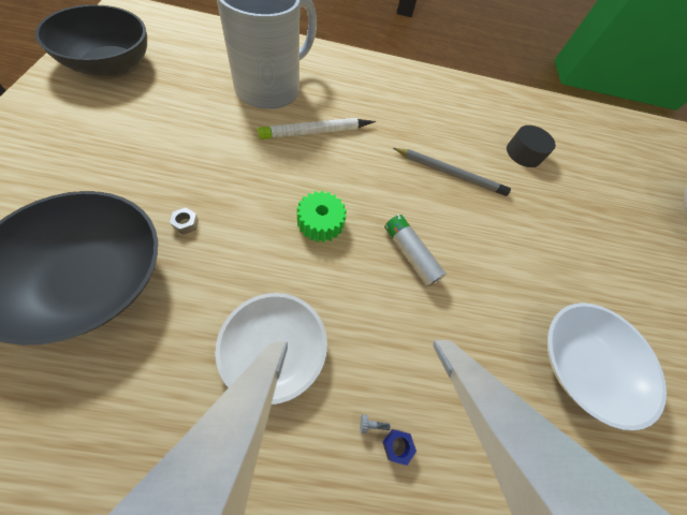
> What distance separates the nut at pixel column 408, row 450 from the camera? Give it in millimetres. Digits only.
214
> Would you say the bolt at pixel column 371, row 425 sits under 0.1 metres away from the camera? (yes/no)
No.
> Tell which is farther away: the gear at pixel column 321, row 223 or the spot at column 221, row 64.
spot at column 221, row 64
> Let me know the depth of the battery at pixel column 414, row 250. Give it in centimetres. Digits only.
28
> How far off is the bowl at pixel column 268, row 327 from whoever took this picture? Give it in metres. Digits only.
0.24
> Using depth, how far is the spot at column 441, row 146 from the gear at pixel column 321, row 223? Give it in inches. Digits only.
8
